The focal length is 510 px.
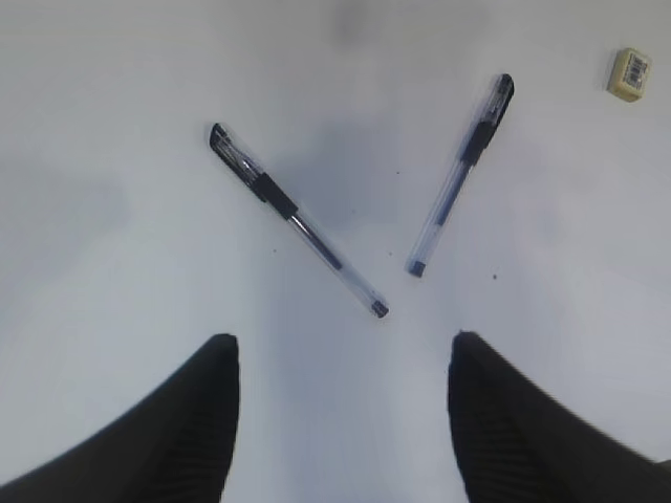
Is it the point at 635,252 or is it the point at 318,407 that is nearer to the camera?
the point at 318,407

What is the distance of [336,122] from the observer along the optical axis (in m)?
0.322

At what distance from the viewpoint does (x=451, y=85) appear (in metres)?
0.343

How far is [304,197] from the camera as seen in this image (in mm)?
313

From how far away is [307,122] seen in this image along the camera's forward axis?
0.317 metres

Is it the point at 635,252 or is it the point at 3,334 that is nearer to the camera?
the point at 3,334

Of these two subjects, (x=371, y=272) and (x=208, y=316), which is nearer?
(x=208, y=316)

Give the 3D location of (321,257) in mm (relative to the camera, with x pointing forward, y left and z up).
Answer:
(313, 9, -14)

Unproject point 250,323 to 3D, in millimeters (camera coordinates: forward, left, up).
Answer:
(300, 50, -52)

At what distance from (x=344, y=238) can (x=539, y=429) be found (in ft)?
0.791

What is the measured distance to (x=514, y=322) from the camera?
13.41 inches

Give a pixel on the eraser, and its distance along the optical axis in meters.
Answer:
(629,72), 0.362 meters

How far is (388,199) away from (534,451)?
25.8cm

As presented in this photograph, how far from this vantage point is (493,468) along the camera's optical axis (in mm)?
92

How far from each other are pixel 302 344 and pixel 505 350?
0.442ft

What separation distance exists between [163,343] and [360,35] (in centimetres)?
22.2

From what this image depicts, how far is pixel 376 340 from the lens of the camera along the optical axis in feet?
1.041

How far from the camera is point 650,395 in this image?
362mm
